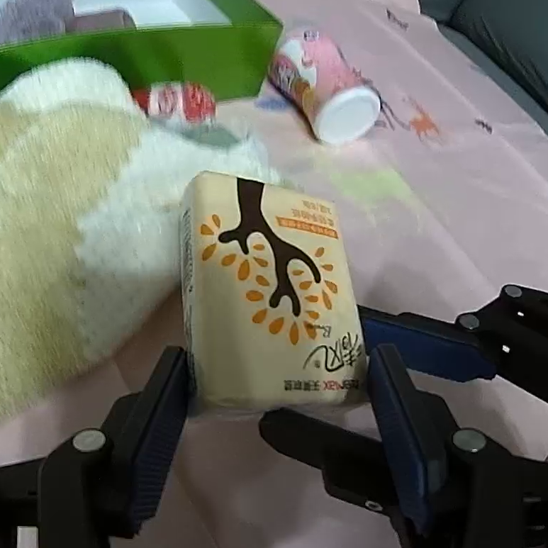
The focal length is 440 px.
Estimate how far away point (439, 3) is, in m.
0.821
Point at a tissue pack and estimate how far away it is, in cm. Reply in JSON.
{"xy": [267, 295], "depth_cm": 11.4}
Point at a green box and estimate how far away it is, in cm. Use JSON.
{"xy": [93, 45], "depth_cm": 21.8}
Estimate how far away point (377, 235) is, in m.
0.283
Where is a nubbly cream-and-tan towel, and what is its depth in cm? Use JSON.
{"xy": [37, 224], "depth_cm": 14.5}
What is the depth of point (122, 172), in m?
0.179
